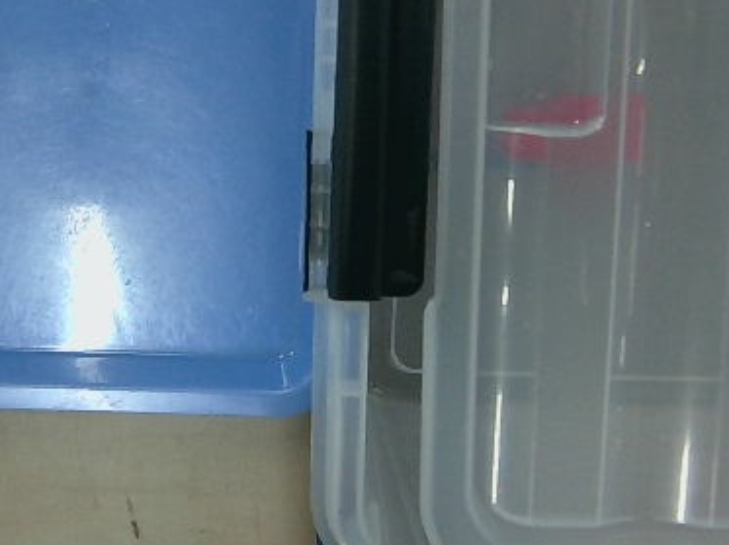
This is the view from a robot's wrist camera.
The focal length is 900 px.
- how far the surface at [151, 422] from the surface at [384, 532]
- Around 18.7 cm.
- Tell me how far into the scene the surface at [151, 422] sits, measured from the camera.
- About 47.1 cm from the camera.
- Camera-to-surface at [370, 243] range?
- The surface at [370, 243] sits about 29.5 cm away.
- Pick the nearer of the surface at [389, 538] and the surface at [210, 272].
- The surface at [389, 538] is closer to the camera.
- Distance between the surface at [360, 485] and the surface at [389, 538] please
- Roughly 3.1 cm in a straight line.
